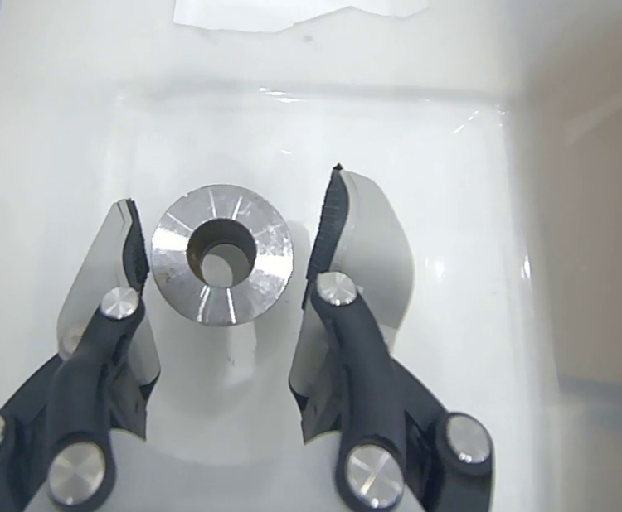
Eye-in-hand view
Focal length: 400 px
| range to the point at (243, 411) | 5.9 inches. |
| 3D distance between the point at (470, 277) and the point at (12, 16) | 7.0 inches. |
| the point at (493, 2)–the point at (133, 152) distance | 5.5 inches. |
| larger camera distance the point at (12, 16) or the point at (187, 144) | The point at (187, 144). |
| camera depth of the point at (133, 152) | 6.0 inches. |
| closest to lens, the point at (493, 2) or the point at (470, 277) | The point at (493, 2). |
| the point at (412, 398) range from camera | 3.3 inches. |
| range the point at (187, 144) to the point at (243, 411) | 4.2 inches. |
